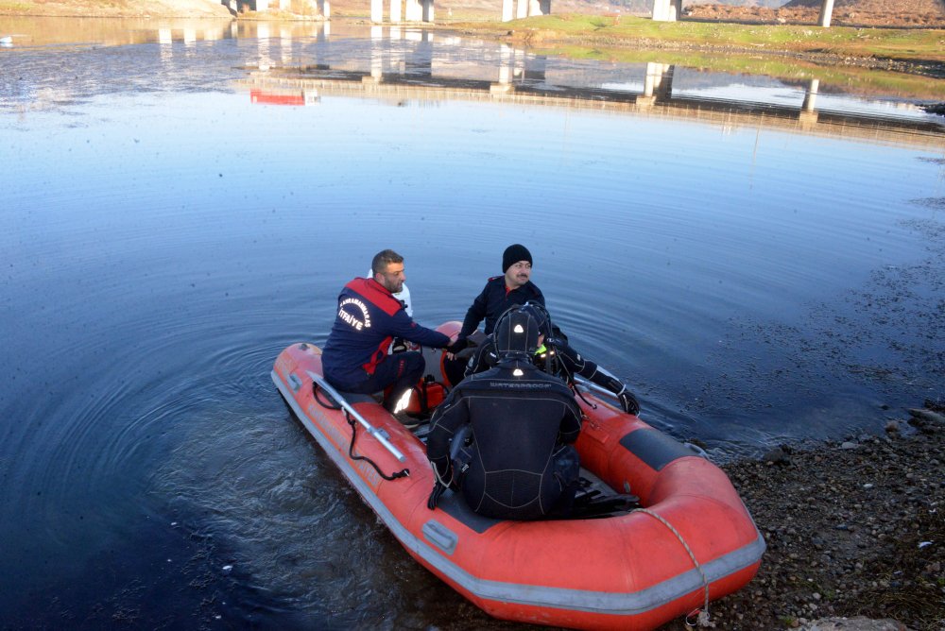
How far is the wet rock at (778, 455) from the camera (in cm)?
619.9
